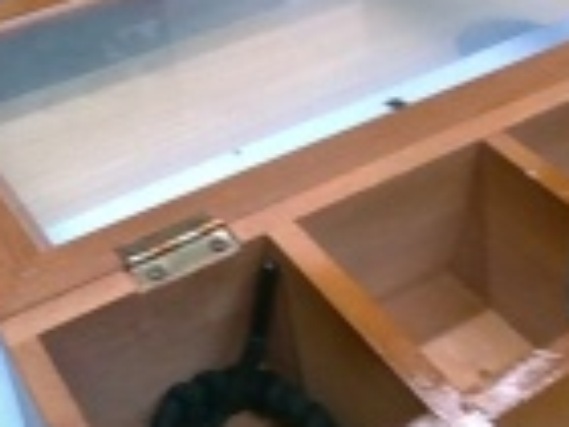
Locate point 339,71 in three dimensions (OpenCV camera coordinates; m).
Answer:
(0.017, -0.046, 0.285)

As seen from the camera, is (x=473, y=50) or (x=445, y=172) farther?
(x=473, y=50)

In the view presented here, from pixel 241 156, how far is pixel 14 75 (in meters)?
0.102

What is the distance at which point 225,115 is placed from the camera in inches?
10.53

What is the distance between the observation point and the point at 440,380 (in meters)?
0.173

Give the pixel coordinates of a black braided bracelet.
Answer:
(209, 412)

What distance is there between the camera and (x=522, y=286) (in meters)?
0.236

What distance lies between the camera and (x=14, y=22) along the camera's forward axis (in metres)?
0.336

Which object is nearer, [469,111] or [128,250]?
[128,250]

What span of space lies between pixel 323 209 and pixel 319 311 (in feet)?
0.090

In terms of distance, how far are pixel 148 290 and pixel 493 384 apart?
0.242ft

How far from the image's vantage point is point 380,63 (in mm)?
287

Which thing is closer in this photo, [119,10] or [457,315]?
[457,315]

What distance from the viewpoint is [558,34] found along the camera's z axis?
0.949 feet

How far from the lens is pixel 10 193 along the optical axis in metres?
0.231

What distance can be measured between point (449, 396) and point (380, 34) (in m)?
0.164

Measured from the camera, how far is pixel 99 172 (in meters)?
0.240

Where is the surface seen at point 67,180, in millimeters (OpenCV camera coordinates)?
(-60, -9, 238)
